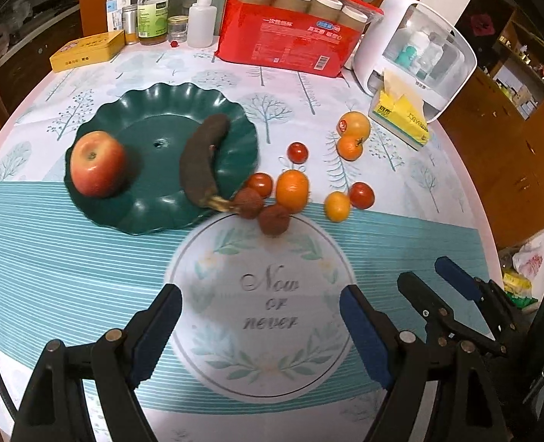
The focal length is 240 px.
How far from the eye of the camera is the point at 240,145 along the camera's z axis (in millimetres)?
277

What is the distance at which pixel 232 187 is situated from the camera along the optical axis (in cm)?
23.7

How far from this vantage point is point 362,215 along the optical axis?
29.8 cm

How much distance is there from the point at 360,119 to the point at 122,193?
0.345m

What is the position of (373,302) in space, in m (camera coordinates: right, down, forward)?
(0.121, 0.094, 0.247)

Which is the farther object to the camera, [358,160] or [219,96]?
[358,160]

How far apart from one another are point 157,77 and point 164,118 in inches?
5.59

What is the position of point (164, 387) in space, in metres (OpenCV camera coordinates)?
(-0.094, 0.149, 0.155)

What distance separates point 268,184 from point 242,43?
0.321 meters

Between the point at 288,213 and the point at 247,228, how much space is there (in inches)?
1.80

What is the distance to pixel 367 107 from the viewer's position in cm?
45.0

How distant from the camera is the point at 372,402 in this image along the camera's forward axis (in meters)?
0.190

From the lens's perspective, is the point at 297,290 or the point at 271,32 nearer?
the point at 297,290

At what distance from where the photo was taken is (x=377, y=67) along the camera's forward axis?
40.0 centimetres

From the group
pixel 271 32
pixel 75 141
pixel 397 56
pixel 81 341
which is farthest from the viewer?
pixel 397 56

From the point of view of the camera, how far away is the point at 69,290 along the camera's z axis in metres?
0.164

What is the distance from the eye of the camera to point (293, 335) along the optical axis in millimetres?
209

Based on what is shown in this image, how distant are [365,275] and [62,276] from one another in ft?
1.116

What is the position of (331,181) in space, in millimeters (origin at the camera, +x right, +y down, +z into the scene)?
(80, -53, 309)

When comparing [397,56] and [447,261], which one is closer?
[447,261]

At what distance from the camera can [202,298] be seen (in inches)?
7.99

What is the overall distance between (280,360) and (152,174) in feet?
0.782

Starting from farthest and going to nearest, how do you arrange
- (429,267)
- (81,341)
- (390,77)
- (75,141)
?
(390,77) → (429,267) → (75,141) → (81,341)
